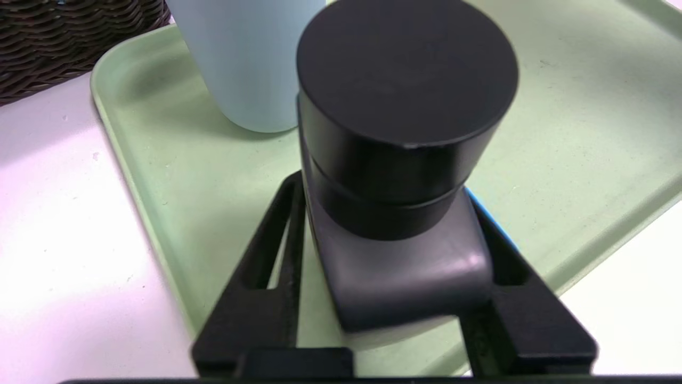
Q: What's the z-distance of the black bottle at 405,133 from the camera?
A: Roughly 4.7cm from the viewpoint.
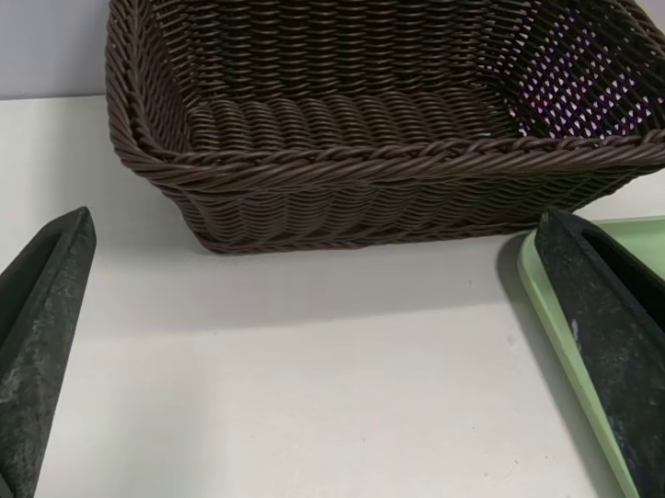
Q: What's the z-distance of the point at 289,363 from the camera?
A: Roughly 29.8cm from the viewpoint.
